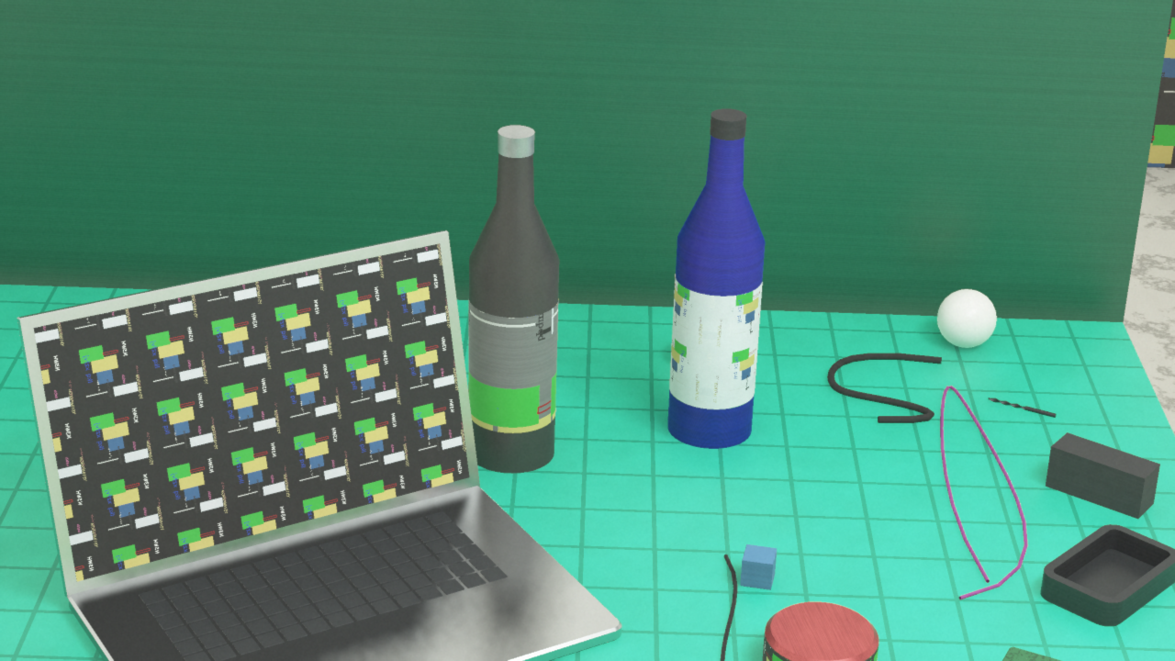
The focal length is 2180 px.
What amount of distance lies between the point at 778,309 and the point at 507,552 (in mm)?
587

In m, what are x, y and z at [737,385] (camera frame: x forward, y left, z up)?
(1.912, -0.132, -0.048)

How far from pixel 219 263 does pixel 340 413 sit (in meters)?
0.506

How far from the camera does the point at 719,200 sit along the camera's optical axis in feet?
6.070

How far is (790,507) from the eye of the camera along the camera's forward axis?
1.849 metres

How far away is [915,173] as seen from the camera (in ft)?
7.109

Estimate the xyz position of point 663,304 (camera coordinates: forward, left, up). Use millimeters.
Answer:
(2235, -78, 27)

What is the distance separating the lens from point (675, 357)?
1921 millimetres

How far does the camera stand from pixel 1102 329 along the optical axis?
7.138 ft

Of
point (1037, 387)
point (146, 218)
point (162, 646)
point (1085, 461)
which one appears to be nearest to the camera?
point (162, 646)

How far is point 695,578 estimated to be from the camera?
1.745 m

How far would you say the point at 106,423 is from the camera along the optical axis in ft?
5.483

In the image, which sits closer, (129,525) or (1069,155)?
(129,525)

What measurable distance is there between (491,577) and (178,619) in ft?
0.800

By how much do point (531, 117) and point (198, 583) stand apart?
657mm

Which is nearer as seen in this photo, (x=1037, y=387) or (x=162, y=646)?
(x=162, y=646)

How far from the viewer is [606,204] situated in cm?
218.7
